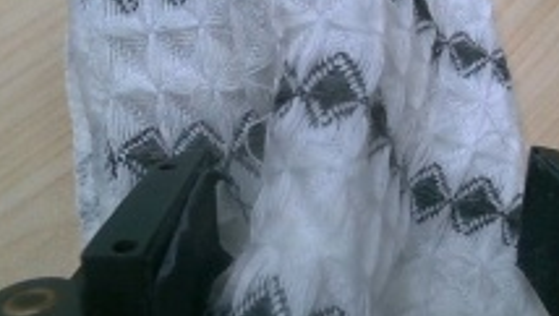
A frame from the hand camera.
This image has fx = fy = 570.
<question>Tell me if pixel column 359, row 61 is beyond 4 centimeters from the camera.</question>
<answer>yes</answer>
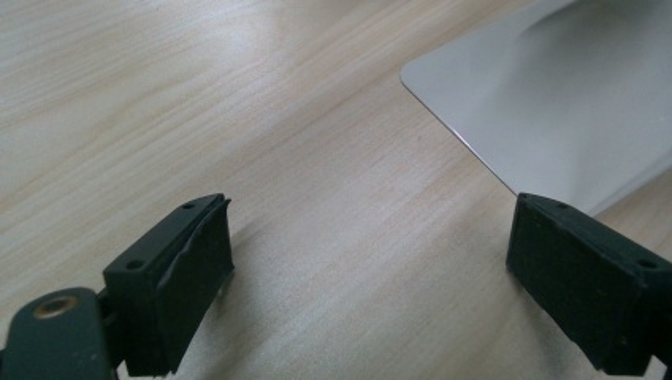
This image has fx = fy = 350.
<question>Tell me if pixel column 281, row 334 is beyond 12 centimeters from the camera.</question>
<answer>no</answer>
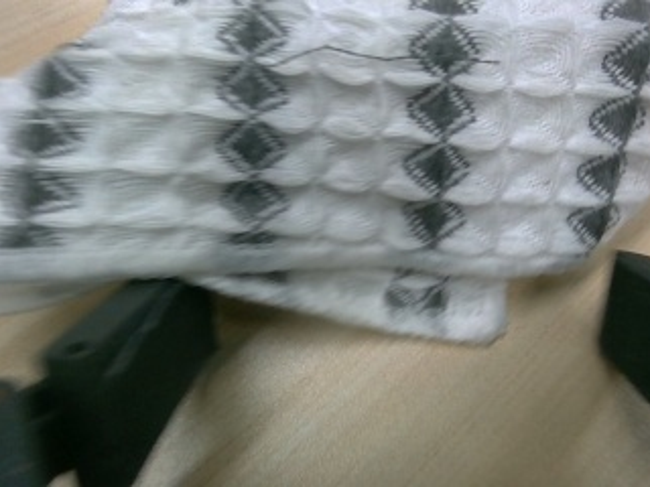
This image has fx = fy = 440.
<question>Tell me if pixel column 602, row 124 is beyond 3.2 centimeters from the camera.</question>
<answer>yes</answer>
